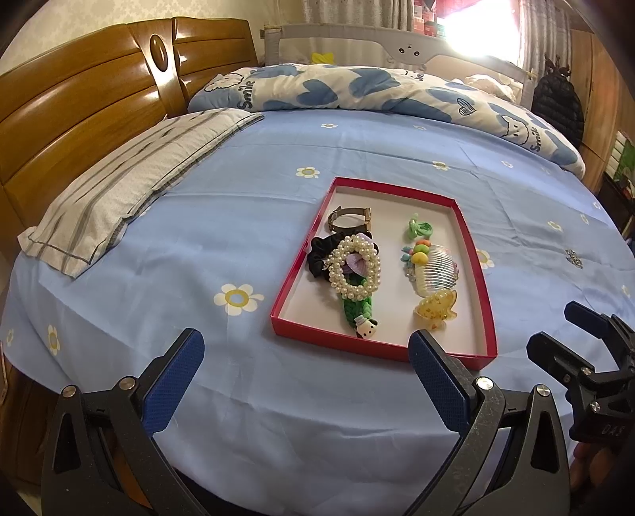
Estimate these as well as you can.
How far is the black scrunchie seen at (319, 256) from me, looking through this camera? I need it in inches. Approx. 10.8 inches
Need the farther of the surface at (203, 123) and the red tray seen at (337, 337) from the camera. The surface at (203, 123)
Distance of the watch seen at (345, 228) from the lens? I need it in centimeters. Approx. 31.5 centimeters
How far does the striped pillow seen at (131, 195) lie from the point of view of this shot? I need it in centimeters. Approx. 37.3 centimeters
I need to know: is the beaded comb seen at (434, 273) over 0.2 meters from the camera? Yes
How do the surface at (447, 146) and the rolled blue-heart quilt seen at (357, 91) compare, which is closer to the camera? The surface at (447, 146)
